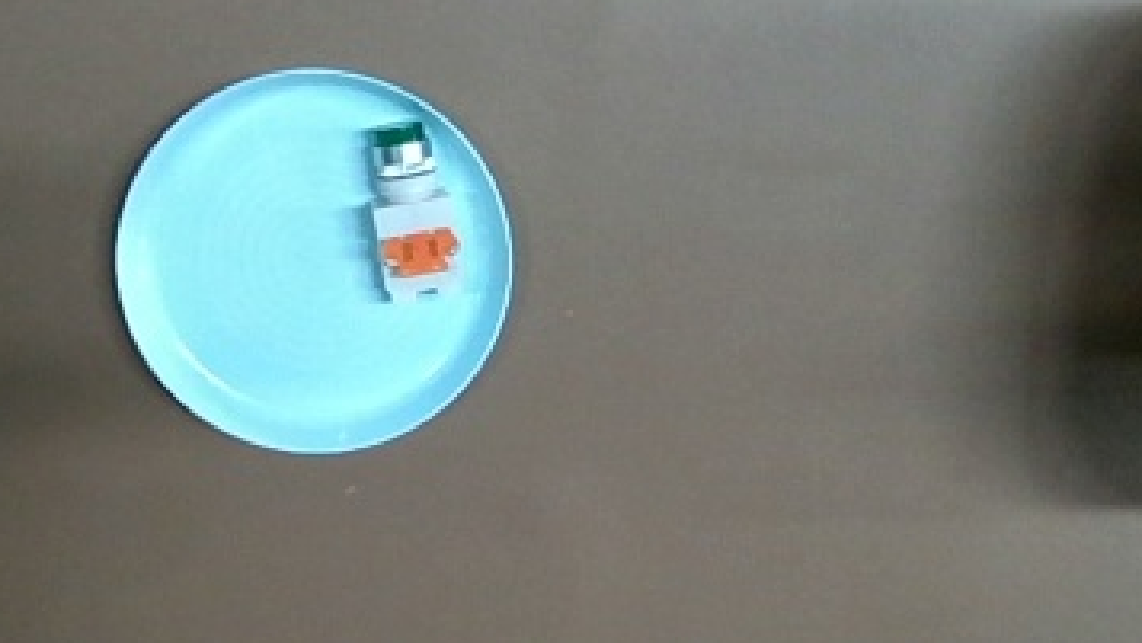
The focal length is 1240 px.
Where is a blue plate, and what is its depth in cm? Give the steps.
Position in the image: (260, 321)
Endpoints: (116, 262), (510, 262)
Size in the image = 510 - 116 = 394 px
Actual size ≈ 18.4 cm
Depth = focal length × actual size / size in the image = 1240 × 18.4 / 394 = 57.9 cm
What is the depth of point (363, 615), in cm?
63.4
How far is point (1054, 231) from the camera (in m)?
0.602
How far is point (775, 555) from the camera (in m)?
0.634
